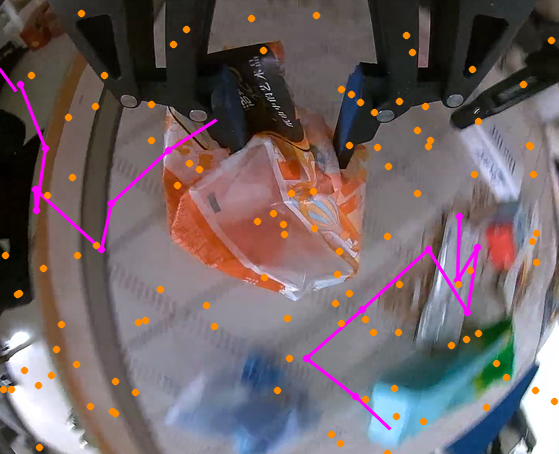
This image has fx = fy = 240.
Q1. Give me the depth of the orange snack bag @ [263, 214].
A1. ~9.8 centimetres

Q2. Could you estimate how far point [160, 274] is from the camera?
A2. ~11.7 centimetres

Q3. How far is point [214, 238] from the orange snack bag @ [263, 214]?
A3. ~2.2 centimetres

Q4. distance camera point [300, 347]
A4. ~12.8 centimetres

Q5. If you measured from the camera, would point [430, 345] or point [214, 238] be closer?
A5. point [214, 238]

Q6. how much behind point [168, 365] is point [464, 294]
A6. ~4.8 centimetres

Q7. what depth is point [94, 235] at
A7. ~10.5 centimetres

